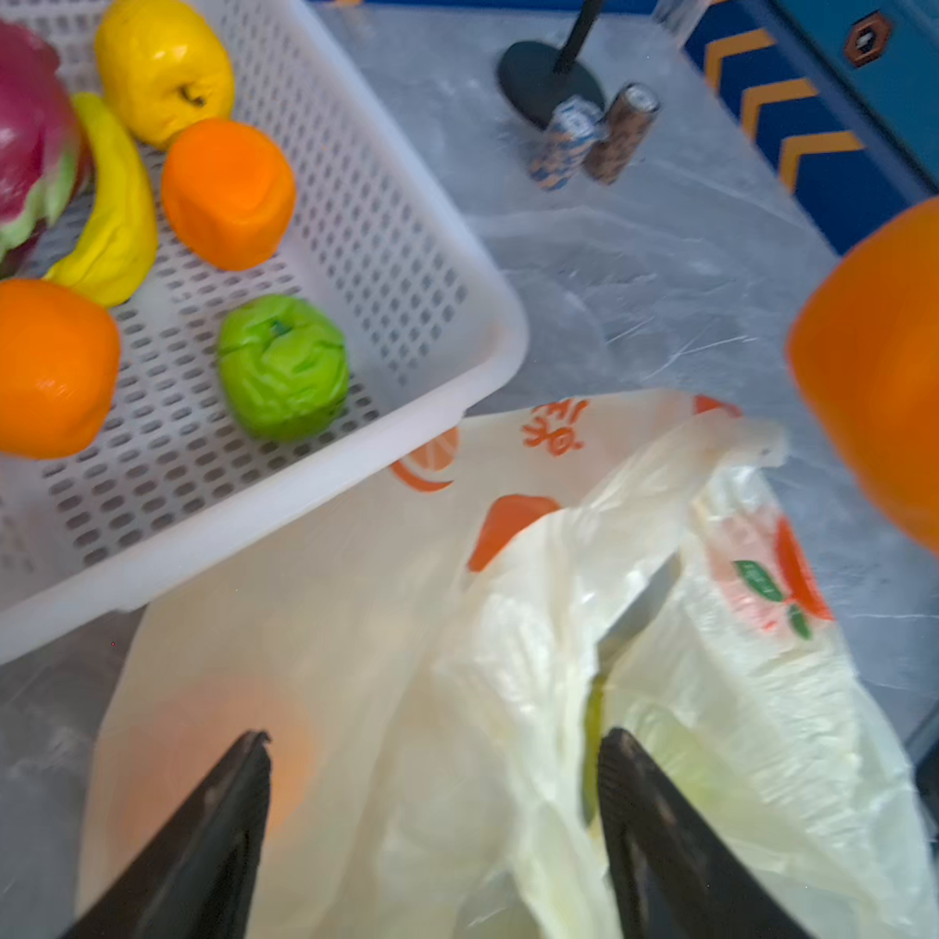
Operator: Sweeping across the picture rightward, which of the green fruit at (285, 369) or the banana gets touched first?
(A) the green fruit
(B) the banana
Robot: B
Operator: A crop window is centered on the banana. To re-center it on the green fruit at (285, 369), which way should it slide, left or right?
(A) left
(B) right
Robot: B
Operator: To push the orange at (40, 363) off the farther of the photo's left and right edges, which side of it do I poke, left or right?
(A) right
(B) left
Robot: B
